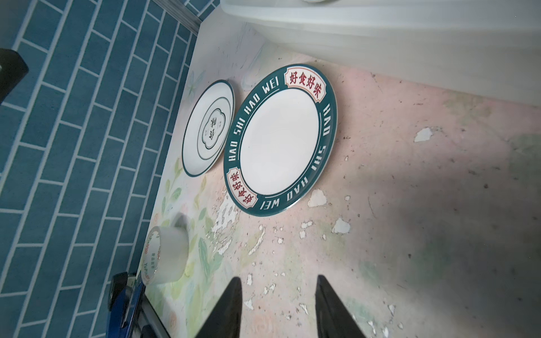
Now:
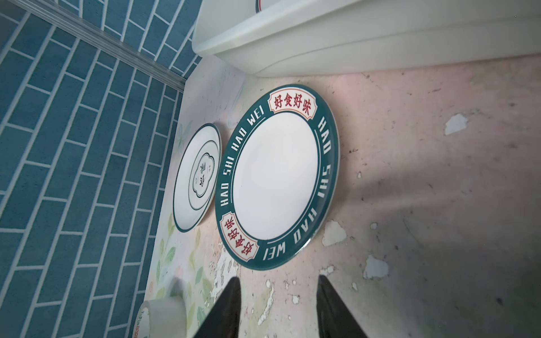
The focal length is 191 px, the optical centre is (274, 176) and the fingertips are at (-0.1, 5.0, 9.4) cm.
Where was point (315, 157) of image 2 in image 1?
[315, 136]
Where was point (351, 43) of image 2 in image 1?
[362, 50]
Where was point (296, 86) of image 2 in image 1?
[312, 68]
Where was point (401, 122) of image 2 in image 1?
[387, 123]
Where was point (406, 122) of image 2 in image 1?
[391, 124]
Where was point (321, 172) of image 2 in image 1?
[318, 150]
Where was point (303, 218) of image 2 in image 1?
[297, 183]
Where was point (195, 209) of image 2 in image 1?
[203, 159]
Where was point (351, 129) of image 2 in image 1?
[349, 119]
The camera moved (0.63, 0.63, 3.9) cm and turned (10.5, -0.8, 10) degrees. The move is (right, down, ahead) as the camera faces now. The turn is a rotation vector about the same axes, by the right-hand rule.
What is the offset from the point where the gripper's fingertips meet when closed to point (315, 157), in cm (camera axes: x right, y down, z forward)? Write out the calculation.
In image 1: (315, 136)
Lens distortion: small
With the camera's turn undone = (315, 136) rotated by (-10.5, 0.8, -10) degrees = (312, 165)
Disparity in y = 165 - 157 = 8 px, too small to triangulate
Depth ~ 17.1 cm
Right of the camera = (x - centre x) * depth / focal length = (315 - 274) * 17.1 / 191 = 3.7 cm
Down from the camera = (y - centre y) * depth / focal length = (157 - 176) * 17.1 / 191 = -1.7 cm
From the fingertips = (right, down, depth) - fingertips = (3.7, -1.7, 17.1) - (-0.1, 5.0, 9.4) = (3.8, -6.7, 7.7) cm
Would closing now pinch that exact spot? no
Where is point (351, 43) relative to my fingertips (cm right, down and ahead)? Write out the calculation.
In image 1: (362, 50)
Lens distortion: small
With the camera's turn undone = (362, 50) rotated by (-10.5, 0.8, -10) degrees = (338, 83)
Disparity in y = 83 - 43 = 40 px
Pixels from centre = 83 - 176 = -93 px
Depth = (focal length * move down - pixels from centre * move ahead) / disparity = (191 * 0.63 - (-93) * 3.9) / 40 = (120.33 - (-362.7)) / 40 = 483.03 / 40 = 12.1 cm
Right of the camera ~ 4.9 cm
Down from the camera ~ -7.9 cm
From the fingertips = (right, down, depth) - fingertips = (4.9, -7.9, 12.1) - (-0.1, 5.0, 9.4) = (5.0, -12.9, 2.7) cm
Would closing now pinch that exact spot? no
